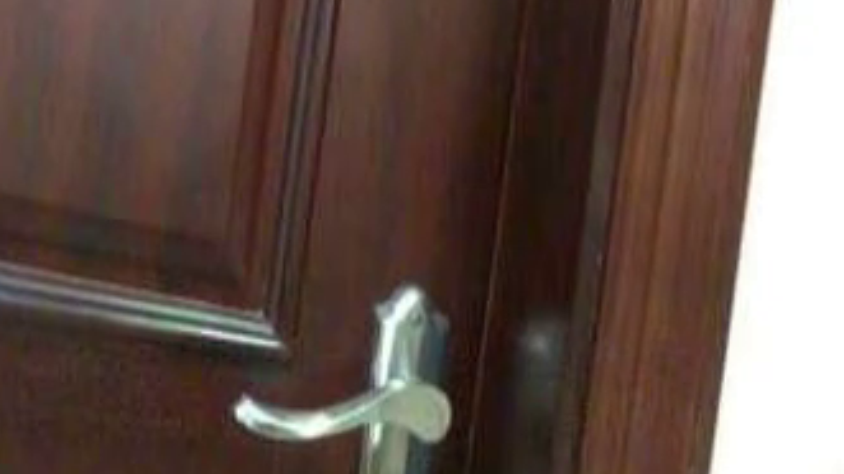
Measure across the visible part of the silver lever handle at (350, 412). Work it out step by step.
Physical size ≈ 12.4 cm
Endpoints: (235, 412), (450, 412)
Size in pixels = 450 - 235 = 215 px
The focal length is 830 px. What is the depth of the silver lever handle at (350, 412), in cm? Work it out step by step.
Distance from the camera = focal length · physical size / size in pixels = 830 · 12.4 / 215 = 47.9 cm
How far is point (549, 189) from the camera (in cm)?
46.8
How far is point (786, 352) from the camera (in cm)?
45.7
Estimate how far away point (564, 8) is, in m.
0.47
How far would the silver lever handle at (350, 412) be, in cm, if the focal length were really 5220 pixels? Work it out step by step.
Distance from the camera = focal length · physical size / size in pixels = 5220 · 12.4 / 215 = 301.1 cm
